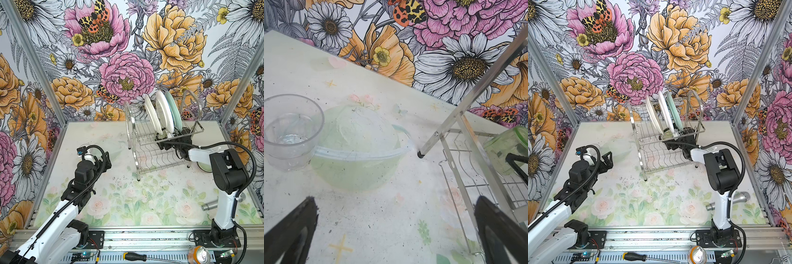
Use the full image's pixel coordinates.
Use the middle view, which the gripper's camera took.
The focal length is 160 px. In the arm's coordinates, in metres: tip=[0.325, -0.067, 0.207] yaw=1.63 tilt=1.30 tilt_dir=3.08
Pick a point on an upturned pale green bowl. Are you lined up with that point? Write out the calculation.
Upturned pale green bowl: at (356, 155)
Spot straight below the gripper: (337, 258)
Gap right in the picture ≈ 0.001 m
Gap up in the picture ≈ 0.147 m
Picture right, in the arm's axes = (cos(yaw), sin(yaw)) = (cos(1.63), sin(1.63)) = (-0.059, 0.998)
Picture up, in the arm's axes = (-sin(yaw), cos(yaw)) = (-0.998, -0.059)
Move = gap right · picture right + gap up · picture up = 0.001 · (-0.059, 0.998) + 0.147 · (-0.998, -0.059) = (-0.147, -0.008) m
Target = tip + move = (0.325, -0.067) + (-0.147, -0.008) = (0.178, -0.075) m
Distance to move = √((-0.147)² + (-0.008)²) = 0.147 m
Lined up (within 0.02 m)? 0.147 ≥ 0.02, so no
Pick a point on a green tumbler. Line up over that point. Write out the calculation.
Green tumbler: at (512, 148)
Spot straight below the gripper: (337, 258)
Gap right in the picture ≈ 0.303 m
Gap up in the picture ≈ 0.166 m
Picture right, in the arm's axes = (cos(yaw), sin(yaw)) = (cos(1.63), sin(1.63)) = (-0.059, 0.998)
Picture up, in the arm's axes = (-sin(yaw), cos(yaw)) = (-0.998, -0.059)
Move = gap right · picture right + gap up · picture up = 0.303 · (-0.059, 0.998) + 0.166 · (-0.998, -0.059) = (-0.184, 0.293) m
Target = tip + move = (0.325, -0.067) + (-0.184, 0.293) = (0.141, 0.226) m
Distance to move = √((-0.184)² + 0.293²) = 0.346 m
Lined up before the move (within 0.02 m)? 0.346 ≥ 0.02, so no
